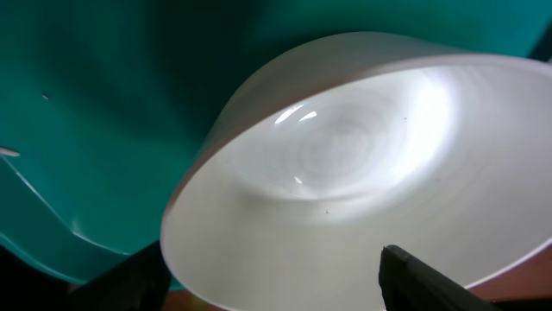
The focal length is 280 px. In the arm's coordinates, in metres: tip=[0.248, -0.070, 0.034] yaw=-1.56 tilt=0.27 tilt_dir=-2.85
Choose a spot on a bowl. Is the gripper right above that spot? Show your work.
Bowl: pixel (346, 164)
Going straight down, the gripper lands at: (270, 191)
Gap right in the picture ~ 0.031 m
Gap up in the picture ~ 0.012 m
Picture right, in the arm's axes = (cos(yaw), sin(yaw)) = (cos(-1.56), sin(-1.56)) = (0.011, -1.000)
Picture up, in the arm's axes = (-sin(yaw), cos(yaw)) = (1.000, 0.011)
Move = gap right * picture right + gap up * picture up = 0.031 * (0.011, -1.000) + 0.012 * (1.000, 0.011) = (0.012, -0.031) m
New position = tip + move = (0.248, -0.070) + (0.012, -0.031) = (0.260, -0.101) m
Length of the move = sqrt(0.012**2 + (-0.031)**2) = 0.033 m
Lined up (within 0.02 m)? 0.033 >= 0.02, so no
